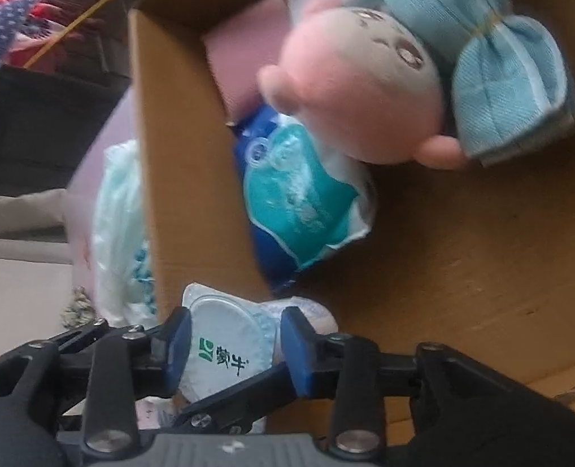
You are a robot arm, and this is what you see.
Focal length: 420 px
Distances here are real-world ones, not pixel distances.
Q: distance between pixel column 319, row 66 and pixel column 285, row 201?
9.2cm
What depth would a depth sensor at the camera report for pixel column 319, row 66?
19.8cm
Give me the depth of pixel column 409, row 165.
25.6cm
